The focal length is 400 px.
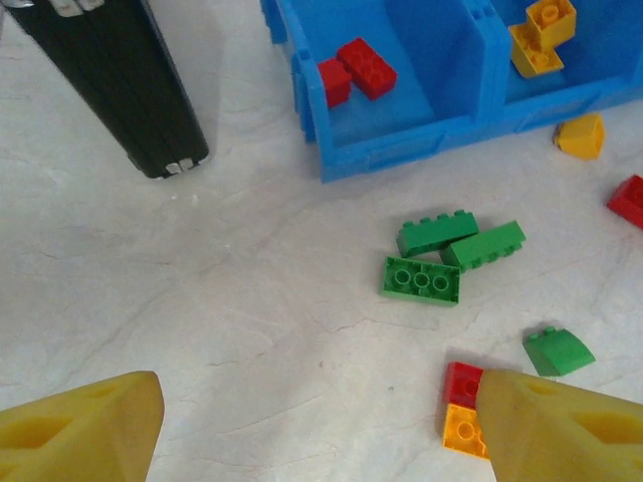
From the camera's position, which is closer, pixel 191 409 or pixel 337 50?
pixel 191 409

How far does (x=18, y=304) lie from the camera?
34.7 cm

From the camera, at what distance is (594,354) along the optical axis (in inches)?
13.03

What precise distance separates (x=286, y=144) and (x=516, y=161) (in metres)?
0.232

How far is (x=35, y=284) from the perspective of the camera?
35.3 cm

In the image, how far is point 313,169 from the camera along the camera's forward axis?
15.41 inches

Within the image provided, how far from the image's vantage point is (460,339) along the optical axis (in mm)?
336

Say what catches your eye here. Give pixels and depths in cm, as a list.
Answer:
- red brick (462,384): 30.5 cm
- bare table (252,332): 33.9 cm

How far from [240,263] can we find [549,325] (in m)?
0.277

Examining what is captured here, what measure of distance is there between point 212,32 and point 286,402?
1.335ft

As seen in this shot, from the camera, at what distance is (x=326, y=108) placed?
0.985 ft

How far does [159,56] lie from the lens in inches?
10.07

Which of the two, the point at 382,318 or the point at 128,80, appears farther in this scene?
the point at 382,318

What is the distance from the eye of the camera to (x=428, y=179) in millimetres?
387

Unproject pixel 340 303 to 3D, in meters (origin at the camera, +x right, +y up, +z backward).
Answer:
(0.021, -0.054, -0.347)

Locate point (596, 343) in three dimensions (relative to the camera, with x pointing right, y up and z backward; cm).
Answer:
(24.0, -8.7, -33.4)

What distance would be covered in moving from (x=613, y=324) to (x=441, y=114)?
9.69 inches

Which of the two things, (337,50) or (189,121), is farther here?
(337,50)
